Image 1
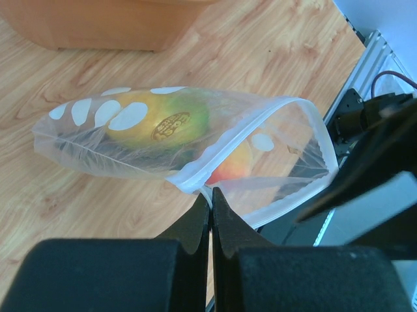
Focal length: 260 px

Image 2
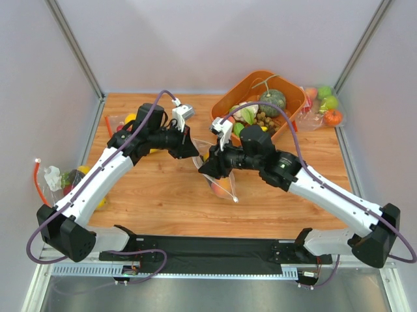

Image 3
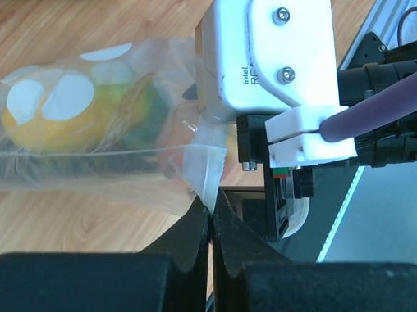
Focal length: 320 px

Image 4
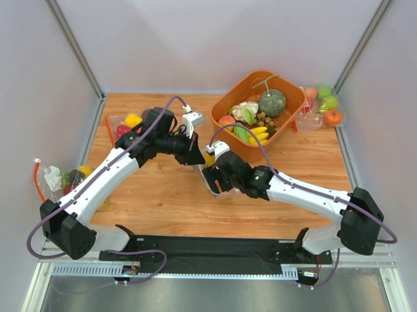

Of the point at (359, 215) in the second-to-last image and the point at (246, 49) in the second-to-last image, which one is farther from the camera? The point at (359, 215) in the second-to-last image
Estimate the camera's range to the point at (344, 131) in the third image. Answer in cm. Roughly 9 cm
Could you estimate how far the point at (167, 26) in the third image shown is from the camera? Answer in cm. Roughly 39 cm
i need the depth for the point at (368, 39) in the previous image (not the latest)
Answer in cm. Roughly 53 cm
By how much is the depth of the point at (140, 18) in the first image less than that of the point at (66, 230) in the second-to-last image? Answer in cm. 7 cm
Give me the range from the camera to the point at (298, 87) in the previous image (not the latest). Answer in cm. Roughly 10 cm
